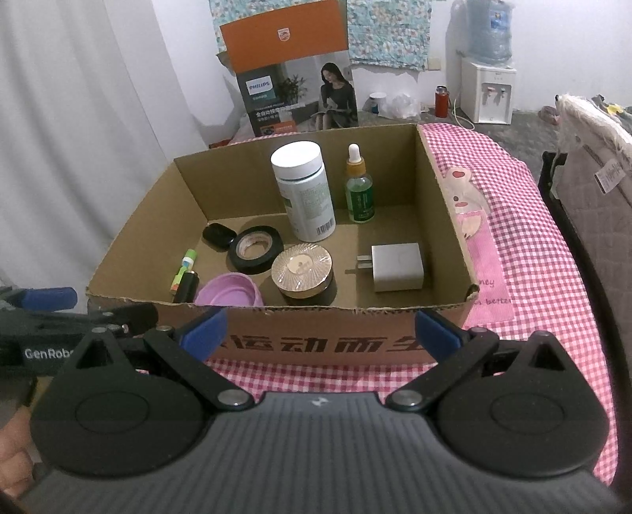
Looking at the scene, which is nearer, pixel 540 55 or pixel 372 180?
pixel 372 180

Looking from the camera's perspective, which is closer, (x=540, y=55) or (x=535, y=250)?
(x=535, y=250)

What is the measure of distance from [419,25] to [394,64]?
11.57 inches

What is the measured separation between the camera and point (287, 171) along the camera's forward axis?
0.27 meters

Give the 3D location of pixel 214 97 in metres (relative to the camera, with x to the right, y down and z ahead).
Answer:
(-0.586, -0.803, 1.414)

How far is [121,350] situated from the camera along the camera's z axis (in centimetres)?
6.6

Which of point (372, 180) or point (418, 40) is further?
point (418, 40)

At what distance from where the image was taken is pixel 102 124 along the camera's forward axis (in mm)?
921

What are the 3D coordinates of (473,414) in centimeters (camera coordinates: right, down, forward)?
(3.0, 3.4, 4.6)

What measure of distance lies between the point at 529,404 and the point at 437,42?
1845mm

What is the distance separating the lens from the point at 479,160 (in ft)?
1.29

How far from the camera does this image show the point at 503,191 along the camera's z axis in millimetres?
334

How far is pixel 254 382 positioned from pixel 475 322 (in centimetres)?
20.8

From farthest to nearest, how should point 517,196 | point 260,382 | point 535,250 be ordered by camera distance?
1. point 517,196
2. point 535,250
3. point 260,382

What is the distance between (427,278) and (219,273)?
0.23m

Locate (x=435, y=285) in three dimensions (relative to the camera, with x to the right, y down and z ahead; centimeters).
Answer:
(9.9, 3.6, 24.3)

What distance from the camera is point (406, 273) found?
25.6 cm

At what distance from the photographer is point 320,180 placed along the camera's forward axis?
291 millimetres

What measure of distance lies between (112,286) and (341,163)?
0.913ft

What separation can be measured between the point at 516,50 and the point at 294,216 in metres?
1.86

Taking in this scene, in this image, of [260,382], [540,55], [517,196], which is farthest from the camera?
[540,55]

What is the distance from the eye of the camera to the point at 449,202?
194 millimetres

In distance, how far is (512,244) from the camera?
0.931ft
